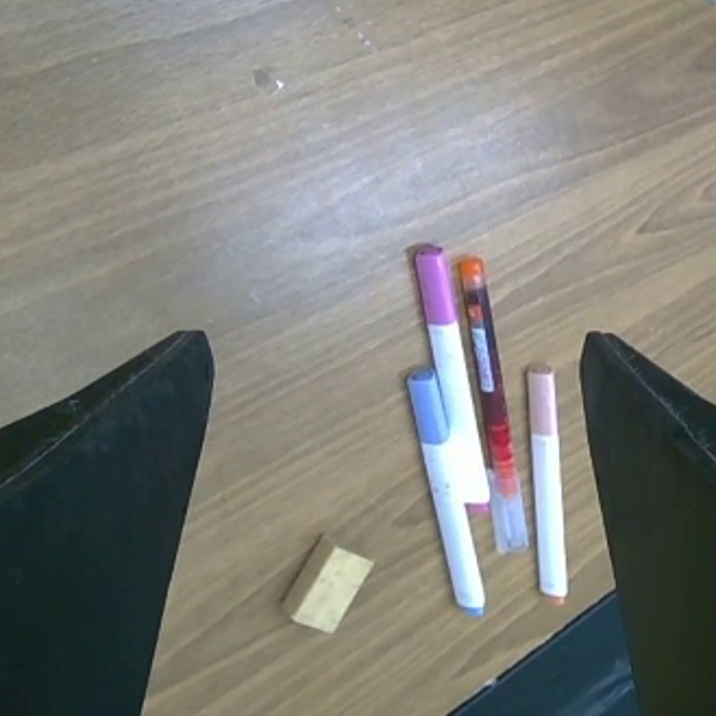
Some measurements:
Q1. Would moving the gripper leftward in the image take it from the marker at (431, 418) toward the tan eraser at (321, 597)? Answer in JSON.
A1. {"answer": "yes"}

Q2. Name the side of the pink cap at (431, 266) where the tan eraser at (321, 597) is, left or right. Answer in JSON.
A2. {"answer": "left"}

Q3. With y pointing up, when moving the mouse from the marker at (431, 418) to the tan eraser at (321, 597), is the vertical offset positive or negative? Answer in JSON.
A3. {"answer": "negative"}

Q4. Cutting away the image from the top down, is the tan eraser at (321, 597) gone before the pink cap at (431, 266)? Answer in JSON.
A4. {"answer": "no"}

